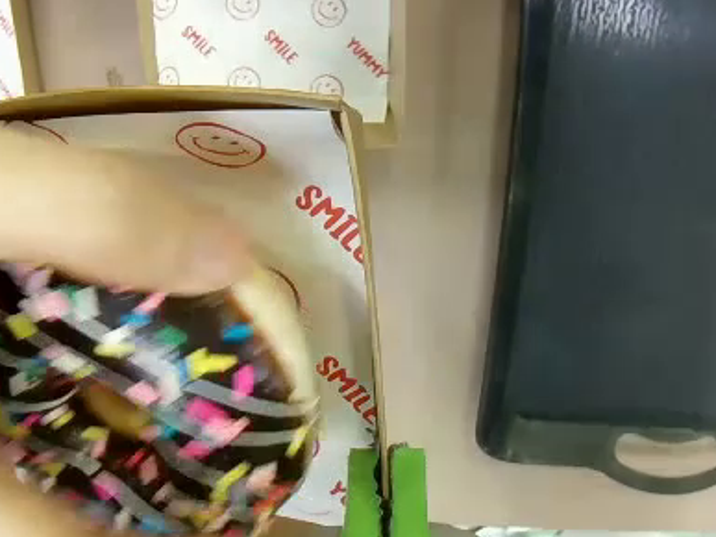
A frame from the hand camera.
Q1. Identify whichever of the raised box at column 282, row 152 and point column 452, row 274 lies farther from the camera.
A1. Point column 452, row 274

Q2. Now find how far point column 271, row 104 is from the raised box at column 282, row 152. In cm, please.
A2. Approximately 1.0 centimetres

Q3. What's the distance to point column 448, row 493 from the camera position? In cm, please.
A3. Approximately 49.6 centimetres

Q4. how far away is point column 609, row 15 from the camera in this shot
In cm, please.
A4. Approximately 30.5 centimetres

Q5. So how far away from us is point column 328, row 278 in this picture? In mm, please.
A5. Approximately 136 millimetres

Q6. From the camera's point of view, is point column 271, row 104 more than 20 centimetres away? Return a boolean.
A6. False

